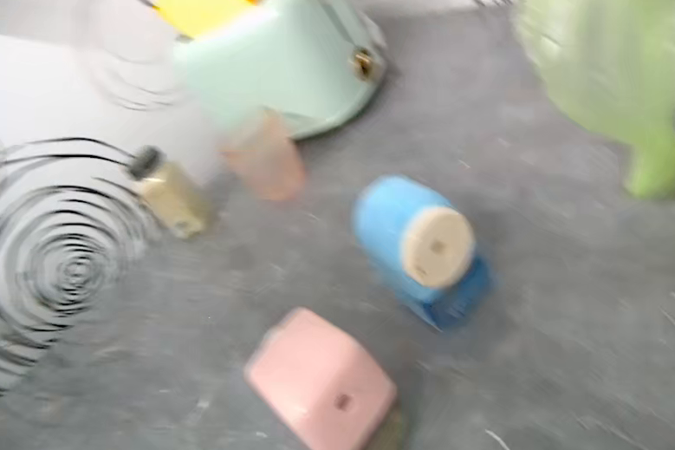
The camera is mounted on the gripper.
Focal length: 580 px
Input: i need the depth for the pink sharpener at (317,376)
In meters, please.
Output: 0.307
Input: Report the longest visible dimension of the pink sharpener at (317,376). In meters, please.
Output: 0.083
